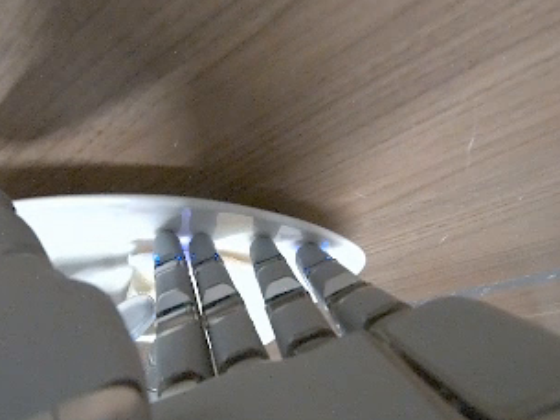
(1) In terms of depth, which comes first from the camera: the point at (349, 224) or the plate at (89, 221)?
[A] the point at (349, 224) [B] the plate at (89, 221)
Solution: B
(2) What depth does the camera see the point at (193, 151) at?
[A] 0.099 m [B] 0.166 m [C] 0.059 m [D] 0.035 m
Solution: B
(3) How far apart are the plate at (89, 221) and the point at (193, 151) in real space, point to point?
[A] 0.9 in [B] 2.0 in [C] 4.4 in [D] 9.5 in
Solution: B
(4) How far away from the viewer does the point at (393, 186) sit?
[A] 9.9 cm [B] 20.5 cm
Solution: B
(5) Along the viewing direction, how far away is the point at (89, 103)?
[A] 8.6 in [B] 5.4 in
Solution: B
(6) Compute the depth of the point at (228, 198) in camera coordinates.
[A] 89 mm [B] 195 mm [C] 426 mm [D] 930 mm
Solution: B
